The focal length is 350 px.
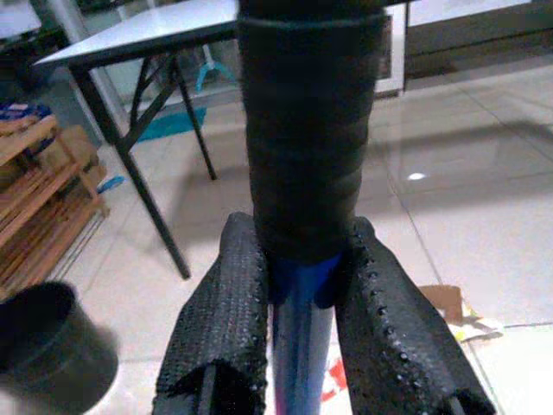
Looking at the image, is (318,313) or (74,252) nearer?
(318,313)

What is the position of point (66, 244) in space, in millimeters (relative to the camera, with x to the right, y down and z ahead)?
(-807, 156, 1348)

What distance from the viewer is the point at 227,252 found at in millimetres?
74

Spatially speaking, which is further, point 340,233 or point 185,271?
point 185,271

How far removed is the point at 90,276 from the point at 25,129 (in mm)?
568

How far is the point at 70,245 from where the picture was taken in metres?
1.404

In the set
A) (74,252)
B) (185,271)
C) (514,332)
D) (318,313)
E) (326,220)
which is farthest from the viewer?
(74,252)

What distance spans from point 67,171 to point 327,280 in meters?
1.491

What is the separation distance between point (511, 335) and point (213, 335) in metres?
0.968

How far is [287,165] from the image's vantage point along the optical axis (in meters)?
0.061

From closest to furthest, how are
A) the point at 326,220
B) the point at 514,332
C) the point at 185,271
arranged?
the point at 326,220 → the point at 514,332 → the point at 185,271

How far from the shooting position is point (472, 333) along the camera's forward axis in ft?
2.640

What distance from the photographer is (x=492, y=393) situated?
721 millimetres

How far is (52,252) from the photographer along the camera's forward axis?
4.276 ft

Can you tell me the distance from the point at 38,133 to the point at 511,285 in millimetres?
1528

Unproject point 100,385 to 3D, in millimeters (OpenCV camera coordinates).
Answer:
(-443, 457, 886)

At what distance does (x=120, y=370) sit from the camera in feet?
3.079

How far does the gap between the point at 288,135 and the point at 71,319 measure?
932mm

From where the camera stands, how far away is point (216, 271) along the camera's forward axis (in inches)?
2.78

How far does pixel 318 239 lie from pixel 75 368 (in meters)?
0.971

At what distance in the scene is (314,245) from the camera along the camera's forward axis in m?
0.071

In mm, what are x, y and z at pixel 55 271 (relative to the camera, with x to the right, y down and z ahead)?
(-824, 251, 1312)

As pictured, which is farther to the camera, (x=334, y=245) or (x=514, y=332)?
(x=514, y=332)
